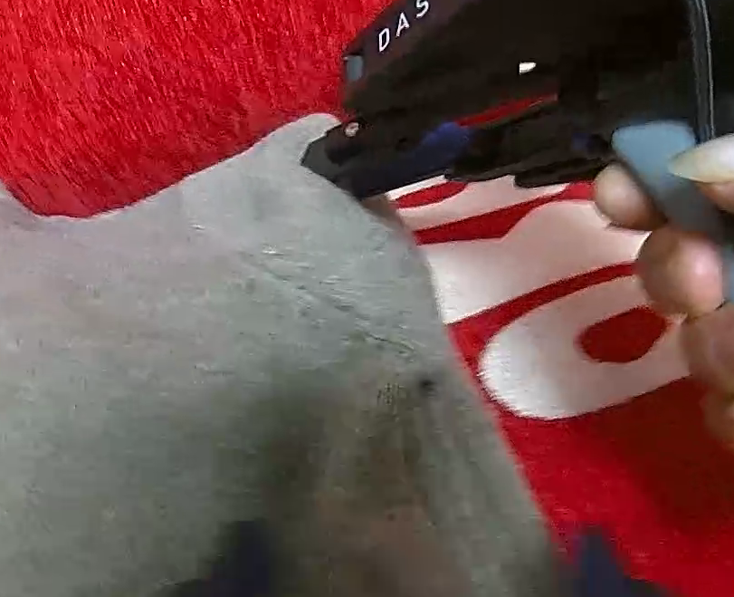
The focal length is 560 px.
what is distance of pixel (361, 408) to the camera 15.3 cm
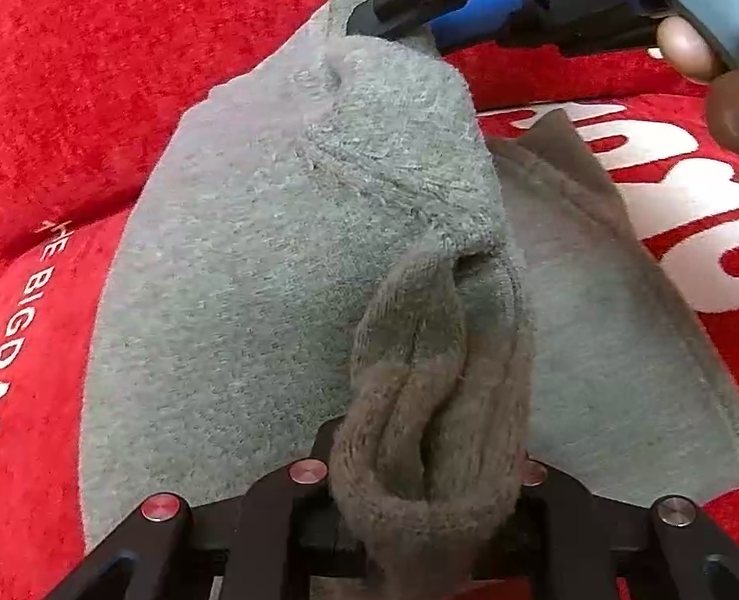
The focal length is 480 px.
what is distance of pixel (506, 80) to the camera 32.8 cm
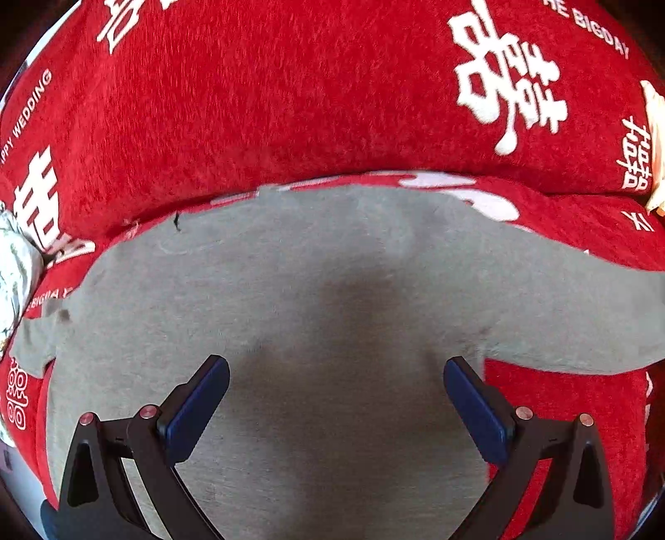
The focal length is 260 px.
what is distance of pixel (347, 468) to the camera 10.3 cm
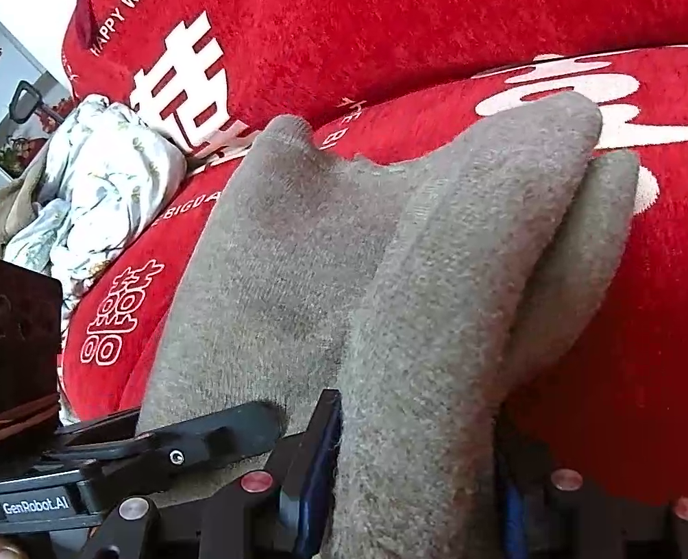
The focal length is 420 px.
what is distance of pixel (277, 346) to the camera 15.7 cm
